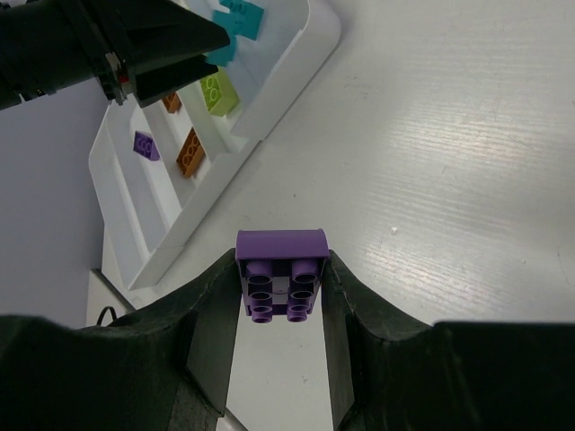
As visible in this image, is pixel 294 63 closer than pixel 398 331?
No

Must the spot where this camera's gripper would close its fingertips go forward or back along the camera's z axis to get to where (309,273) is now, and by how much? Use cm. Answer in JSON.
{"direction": "back", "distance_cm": 2.3}

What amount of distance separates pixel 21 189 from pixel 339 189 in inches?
24.42

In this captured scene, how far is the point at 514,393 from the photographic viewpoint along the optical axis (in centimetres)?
2.9

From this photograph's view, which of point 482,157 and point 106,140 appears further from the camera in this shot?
point 106,140

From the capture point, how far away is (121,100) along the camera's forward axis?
0.269 m

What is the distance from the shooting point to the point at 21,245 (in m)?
0.648

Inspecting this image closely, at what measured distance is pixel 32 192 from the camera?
63.9cm

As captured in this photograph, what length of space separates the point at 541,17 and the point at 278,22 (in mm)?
224

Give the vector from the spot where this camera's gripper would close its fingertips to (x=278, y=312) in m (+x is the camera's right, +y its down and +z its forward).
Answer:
(-0.002, 0.027, 0.011)

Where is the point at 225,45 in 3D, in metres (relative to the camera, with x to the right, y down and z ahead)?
(-0.054, -0.131, 0.272)

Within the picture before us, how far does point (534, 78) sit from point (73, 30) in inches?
11.32

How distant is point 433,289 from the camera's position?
24.9cm

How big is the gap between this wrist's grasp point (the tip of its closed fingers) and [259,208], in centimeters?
23.0

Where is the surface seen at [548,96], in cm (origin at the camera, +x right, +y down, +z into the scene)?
(14.5, -6.7, 20.0)

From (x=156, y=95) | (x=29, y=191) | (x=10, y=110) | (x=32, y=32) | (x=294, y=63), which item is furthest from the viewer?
(x=29, y=191)

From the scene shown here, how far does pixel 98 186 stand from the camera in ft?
1.996

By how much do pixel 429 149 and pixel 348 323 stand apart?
8.06 inches

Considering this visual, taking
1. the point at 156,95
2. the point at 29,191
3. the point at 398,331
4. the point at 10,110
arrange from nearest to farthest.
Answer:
1. the point at 398,331
2. the point at 156,95
3. the point at 10,110
4. the point at 29,191

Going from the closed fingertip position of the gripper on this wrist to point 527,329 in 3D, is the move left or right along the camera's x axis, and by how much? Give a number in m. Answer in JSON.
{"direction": "right", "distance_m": 0.027}

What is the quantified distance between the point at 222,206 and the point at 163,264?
14.8 cm

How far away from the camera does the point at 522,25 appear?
0.678 feet

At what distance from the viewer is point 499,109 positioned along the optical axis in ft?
0.712

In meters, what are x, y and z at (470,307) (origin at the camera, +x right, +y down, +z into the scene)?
(0.117, 0.062, 0.233)

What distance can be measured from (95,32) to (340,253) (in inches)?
9.43

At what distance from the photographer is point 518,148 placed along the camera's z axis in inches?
8.29

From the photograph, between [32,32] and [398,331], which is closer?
[398,331]
